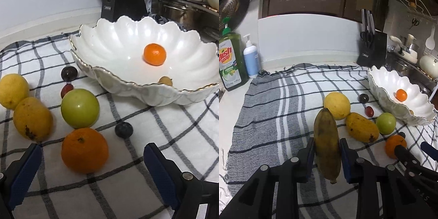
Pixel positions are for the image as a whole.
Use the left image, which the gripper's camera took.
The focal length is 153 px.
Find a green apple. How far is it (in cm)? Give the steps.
Pixel: (80, 108)
Opposite edges: (60, 110), (99, 106)
Size in pixels = sqrt((99 - 60)^2 + (110 - 106)^2) = 39 px
Real size: about 4.6 cm
Depth = focal length * real size / size in pixels = 153 * 4.6 / 39 = 18.0 cm
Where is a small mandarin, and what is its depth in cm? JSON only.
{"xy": [154, 54], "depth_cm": 25.4}
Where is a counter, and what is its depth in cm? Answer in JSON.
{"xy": [40, 31], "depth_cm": 47.3}
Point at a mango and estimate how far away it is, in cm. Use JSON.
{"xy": [32, 118], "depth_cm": 16.3}
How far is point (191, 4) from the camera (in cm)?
34.1
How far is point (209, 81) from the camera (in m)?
0.194
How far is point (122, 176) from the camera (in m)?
0.143
